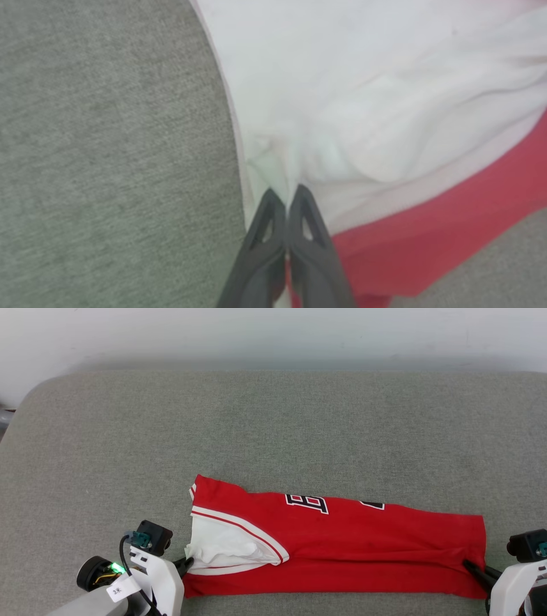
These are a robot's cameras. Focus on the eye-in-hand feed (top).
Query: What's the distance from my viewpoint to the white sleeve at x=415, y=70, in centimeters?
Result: 11.6 centimeters.
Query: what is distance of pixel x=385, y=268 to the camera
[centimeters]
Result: 11.7 centimeters.
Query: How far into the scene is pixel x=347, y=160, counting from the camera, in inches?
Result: 4.2 inches.
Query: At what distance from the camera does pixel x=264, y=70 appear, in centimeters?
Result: 12.0 centimeters.
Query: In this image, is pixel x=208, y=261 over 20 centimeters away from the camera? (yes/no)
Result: No.
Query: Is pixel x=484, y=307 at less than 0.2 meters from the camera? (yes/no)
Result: Yes.
